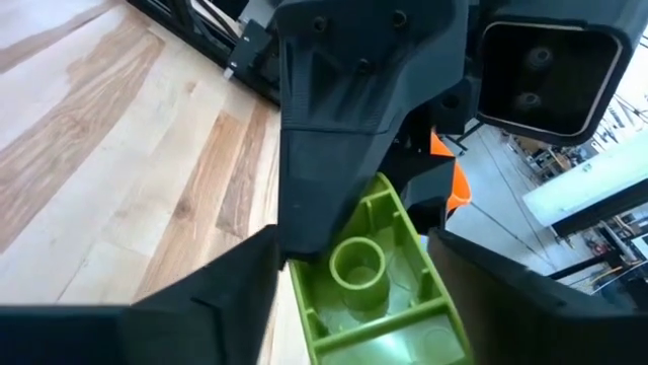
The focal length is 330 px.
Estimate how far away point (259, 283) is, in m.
0.084
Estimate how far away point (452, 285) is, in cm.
9.0
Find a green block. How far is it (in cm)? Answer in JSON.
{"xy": [379, 315], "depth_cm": 8.3}
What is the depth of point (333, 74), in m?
0.105
